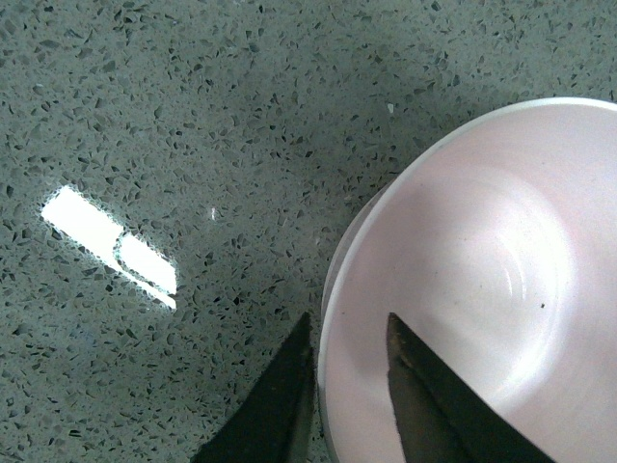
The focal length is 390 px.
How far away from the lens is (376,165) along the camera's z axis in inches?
5.06

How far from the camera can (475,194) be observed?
0.429 ft

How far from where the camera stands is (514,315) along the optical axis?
0.140 meters

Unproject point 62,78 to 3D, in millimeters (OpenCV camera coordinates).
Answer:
(-70, -45, 108)

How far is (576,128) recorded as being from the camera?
0.312ft

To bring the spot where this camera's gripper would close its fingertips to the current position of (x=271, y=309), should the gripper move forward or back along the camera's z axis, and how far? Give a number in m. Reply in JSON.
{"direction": "forward", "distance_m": 0.025}

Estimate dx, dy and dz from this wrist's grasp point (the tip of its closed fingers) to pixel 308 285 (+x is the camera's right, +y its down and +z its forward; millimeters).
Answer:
(-8, -6, 27)

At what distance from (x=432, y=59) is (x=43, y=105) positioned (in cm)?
12.1

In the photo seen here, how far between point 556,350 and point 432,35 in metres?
0.121

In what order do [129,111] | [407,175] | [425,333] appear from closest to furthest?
[407,175] < [129,111] < [425,333]

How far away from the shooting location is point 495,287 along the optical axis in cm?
13.7

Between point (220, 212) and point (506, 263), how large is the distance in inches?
4.00

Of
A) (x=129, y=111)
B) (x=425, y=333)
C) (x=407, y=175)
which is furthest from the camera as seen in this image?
(x=425, y=333)

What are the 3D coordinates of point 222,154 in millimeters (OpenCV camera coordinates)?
(-27, -25, 119)

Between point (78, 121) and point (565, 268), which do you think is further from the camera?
point (565, 268)

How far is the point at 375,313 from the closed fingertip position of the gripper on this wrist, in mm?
34

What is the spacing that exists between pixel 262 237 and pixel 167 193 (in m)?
0.032

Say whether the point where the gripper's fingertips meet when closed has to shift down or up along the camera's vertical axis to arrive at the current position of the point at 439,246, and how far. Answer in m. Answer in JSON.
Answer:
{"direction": "up", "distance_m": 0.019}

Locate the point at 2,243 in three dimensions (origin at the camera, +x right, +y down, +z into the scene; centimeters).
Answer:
(-8.8, 0.2, 10.9)

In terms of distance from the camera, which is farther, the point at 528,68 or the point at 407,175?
the point at 528,68

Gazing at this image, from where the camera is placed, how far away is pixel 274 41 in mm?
119

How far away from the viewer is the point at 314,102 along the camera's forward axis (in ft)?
0.404

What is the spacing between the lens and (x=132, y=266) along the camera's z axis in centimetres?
11.6

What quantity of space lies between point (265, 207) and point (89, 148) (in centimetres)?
5.4

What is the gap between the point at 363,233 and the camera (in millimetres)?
89
